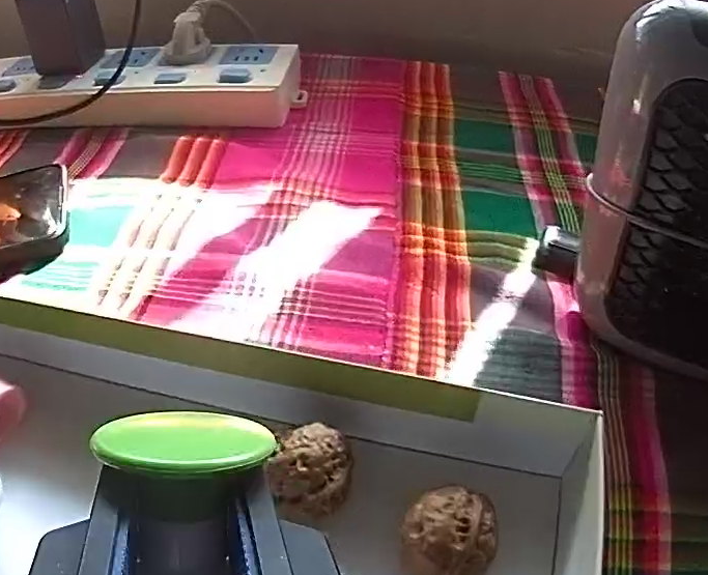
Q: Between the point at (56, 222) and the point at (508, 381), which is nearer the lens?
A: The point at (508, 381).
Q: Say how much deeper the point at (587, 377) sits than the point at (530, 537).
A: 5.0 centimeters.
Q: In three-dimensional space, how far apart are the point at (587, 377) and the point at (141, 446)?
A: 18.1 centimeters.
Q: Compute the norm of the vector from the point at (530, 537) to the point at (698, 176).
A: 12.2 centimeters.
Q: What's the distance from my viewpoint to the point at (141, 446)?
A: 10.1 centimeters.
